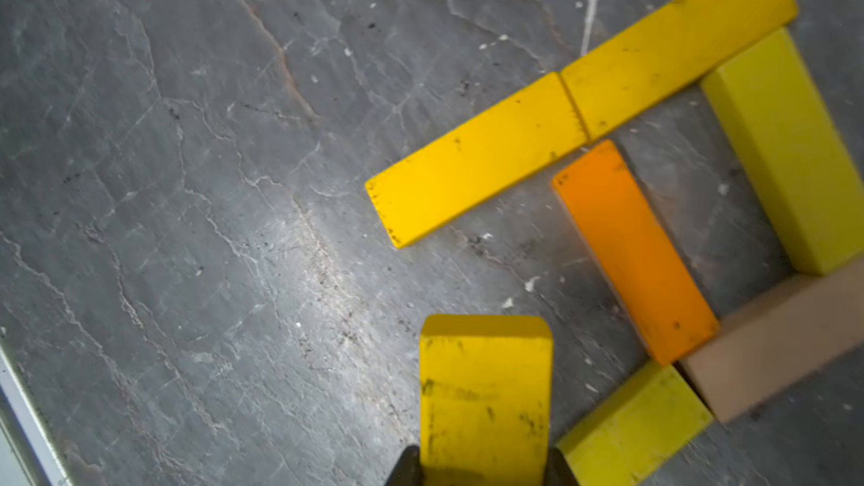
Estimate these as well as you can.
(1) Can the hand, opened 3 inches, get around the orange bar at pixel 606,202? True or false?
Solution: True
(2) Give me a length estimate for the orange bar at pixel 606,202. I need it in inches. Just the number.
Solution: 3.4
